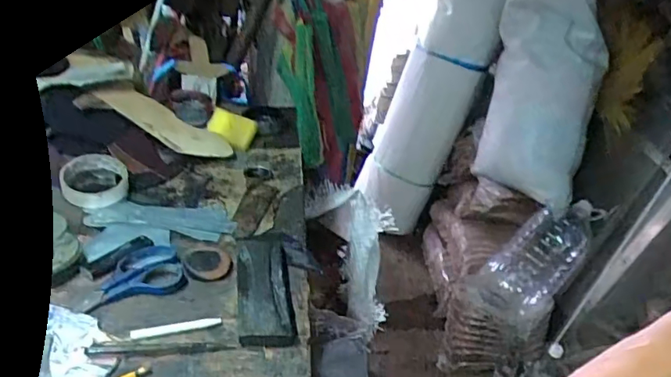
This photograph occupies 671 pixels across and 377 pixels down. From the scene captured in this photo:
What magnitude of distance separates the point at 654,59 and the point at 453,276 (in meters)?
0.94

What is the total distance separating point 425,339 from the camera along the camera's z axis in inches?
68.20

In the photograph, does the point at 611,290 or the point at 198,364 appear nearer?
the point at 198,364

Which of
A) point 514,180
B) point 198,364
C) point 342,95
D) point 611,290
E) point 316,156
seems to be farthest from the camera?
point 514,180

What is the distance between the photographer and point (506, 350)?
5.172 ft

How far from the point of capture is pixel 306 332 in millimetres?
551

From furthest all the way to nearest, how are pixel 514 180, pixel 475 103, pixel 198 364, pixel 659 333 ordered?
pixel 475 103, pixel 514 180, pixel 198 364, pixel 659 333

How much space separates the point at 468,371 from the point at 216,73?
113.2 centimetres

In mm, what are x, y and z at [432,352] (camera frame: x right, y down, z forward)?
(304, 512, 1684)

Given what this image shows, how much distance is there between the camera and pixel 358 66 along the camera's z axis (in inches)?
42.85

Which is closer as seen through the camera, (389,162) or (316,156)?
(316,156)

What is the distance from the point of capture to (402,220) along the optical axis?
2.10 meters

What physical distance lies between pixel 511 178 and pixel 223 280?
53.10 inches

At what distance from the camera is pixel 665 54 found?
1.70m

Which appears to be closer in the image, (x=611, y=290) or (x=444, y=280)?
(x=611, y=290)

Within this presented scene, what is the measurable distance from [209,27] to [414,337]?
1118 millimetres

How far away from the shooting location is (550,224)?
1.61m

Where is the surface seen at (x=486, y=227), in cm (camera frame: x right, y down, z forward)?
(51.7, 13.6, 185.3)

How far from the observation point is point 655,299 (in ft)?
5.26

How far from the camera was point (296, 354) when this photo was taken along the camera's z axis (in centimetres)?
52.2

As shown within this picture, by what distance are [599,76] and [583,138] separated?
0.20 m

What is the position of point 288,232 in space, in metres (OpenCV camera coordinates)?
(-0.062, 0.058, 0.711)

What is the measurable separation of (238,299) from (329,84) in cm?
55.9
